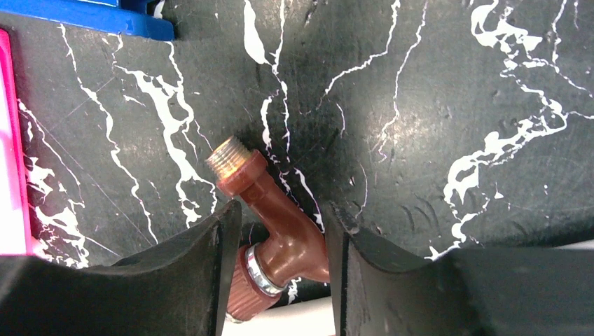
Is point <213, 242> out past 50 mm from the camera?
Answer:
Yep
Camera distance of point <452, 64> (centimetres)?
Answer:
Roughly 13.4 cm.
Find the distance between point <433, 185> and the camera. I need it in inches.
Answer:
Around 6.3 in.
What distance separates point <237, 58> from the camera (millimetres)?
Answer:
Close to 142 mm.
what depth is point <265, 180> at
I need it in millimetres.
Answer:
Roughly 149 mm from the viewpoint.
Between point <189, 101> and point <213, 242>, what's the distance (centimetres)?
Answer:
Close to 8.7 cm.
